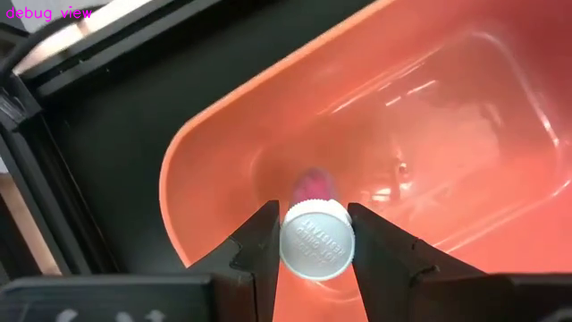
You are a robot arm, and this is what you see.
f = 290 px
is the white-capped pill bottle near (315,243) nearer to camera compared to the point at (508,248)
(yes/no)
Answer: Yes
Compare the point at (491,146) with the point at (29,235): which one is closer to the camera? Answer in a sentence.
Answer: Between the point at (491,146) and the point at (29,235), the one more in the foreground is the point at (491,146).
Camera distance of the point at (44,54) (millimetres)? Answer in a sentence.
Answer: The point at (44,54) has a depth from the camera of 183 mm.
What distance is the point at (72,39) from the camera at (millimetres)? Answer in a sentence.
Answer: Relative to the camera, the point at (72,39) sits at a depth of 182 mm.
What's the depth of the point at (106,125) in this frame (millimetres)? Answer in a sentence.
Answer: Looking through the camera, the point at (106,125) is about 191 mm away.
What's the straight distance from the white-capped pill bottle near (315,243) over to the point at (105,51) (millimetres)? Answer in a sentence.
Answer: The point at (105,51) lies at a distance from the white-capped pill bottle near (315,243) of about 170 mm.
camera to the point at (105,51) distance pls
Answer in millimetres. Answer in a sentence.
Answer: The distance from the camera to the point at (105,51) comes out to 172 mm.
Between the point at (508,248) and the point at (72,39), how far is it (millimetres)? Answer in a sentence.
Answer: As the crow flies, the point at (72,39) to the point at (508,248) is 291 mm.
